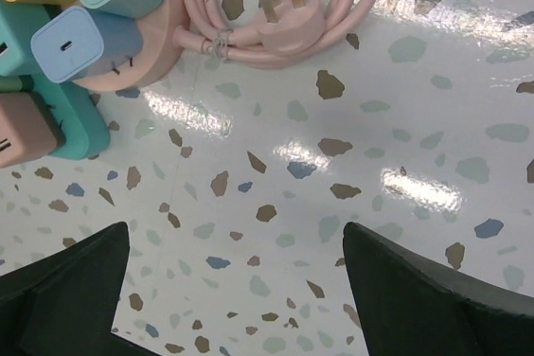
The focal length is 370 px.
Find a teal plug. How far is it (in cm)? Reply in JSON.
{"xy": [82, 126], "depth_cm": 25.3}
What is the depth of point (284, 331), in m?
0.30
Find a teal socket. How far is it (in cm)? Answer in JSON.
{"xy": [2, 25], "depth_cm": 19.1}
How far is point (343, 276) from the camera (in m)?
0.27
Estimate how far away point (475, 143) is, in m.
0.21
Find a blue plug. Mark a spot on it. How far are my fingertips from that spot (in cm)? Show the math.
Where the fingertips would meet: pixel (235, 231), depth ~ 14.9 cm
Blue plug: pixel (84, 43), depth ~ 18.6 cm
Ahead = object depth - fingertip depth = 18.6 - 14.9 = 3.7 cm
Right of the fingertips ~ -7.6 cm
Down from the fingertips ~ -9.0 cm
Distance = sqrt(ahead**2 + right**2 + down**2) = sqrt(3.7**2 + (-7.6)**2 + (-9.0)**2) = 12.3 cm
